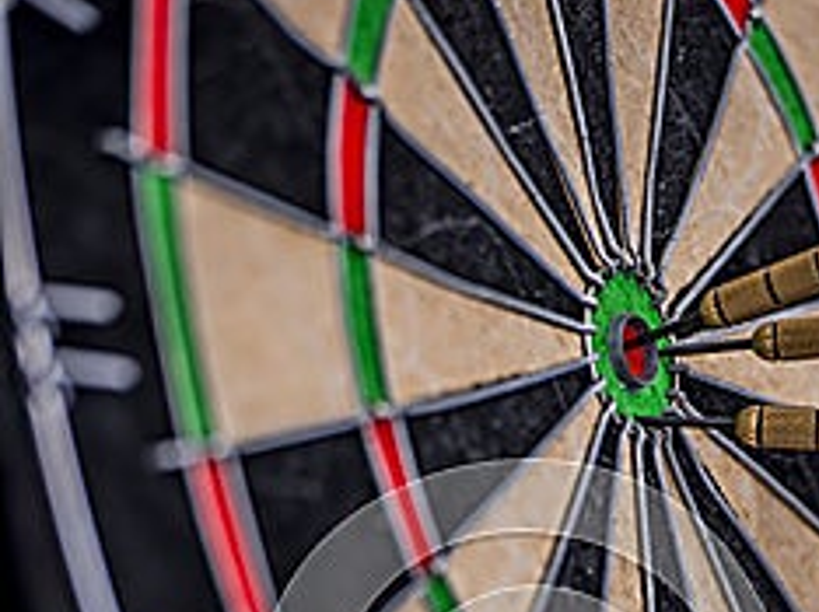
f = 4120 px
The image puts the green bullseye at [631, 347] at a depth of 90.0 cm.
Based on the photo, the length of the green bullseye at [631, 347] is estimated at 3.2 cm.
